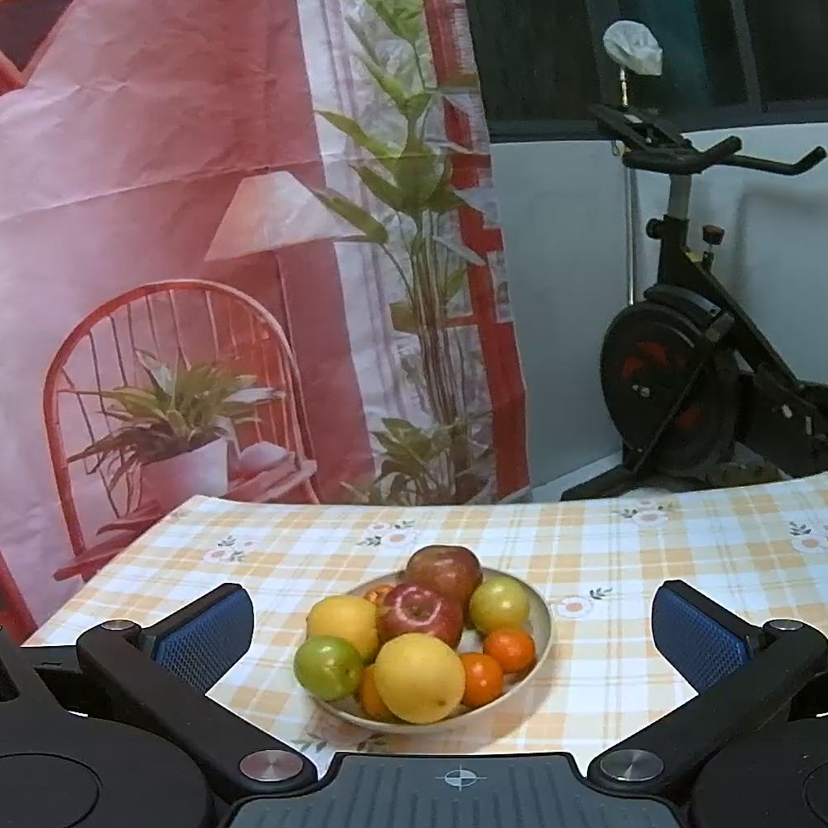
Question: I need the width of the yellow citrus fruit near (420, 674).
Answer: About 56 millimetres

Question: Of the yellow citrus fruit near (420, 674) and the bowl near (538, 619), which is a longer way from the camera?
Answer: The bowl

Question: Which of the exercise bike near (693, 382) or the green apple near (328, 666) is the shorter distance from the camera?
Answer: The green apple

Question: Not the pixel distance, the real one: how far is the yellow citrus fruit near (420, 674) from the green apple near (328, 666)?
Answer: About 67 millimetres

